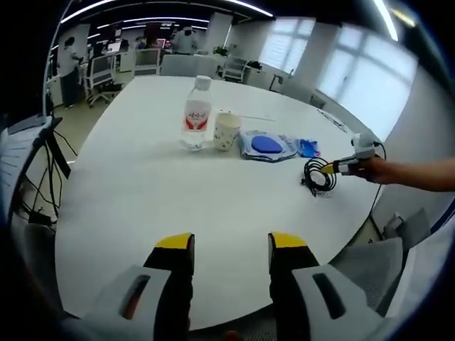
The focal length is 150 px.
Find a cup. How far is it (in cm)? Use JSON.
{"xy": [228, 123], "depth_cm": 33.7}
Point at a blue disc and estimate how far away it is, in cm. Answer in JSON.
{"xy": [264, 145], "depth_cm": 44.2}
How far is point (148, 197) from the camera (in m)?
0.240
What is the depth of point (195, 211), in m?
0.252
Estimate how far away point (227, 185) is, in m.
0.313
